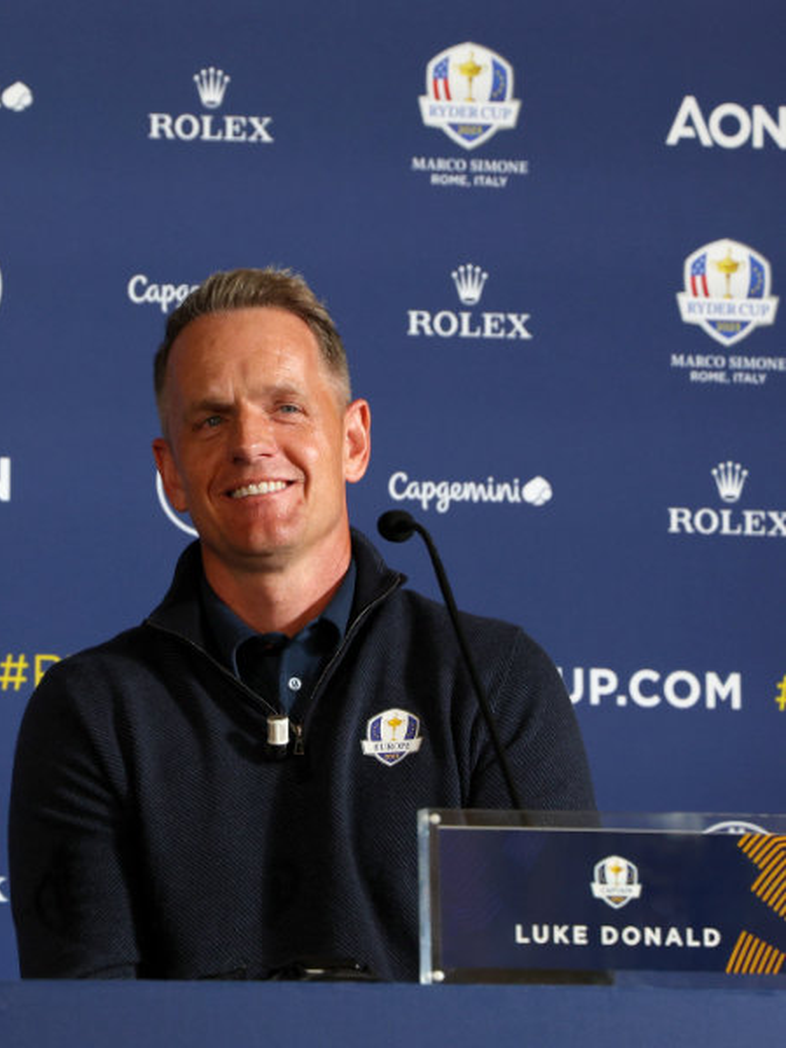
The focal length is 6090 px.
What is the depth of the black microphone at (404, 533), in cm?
471.3
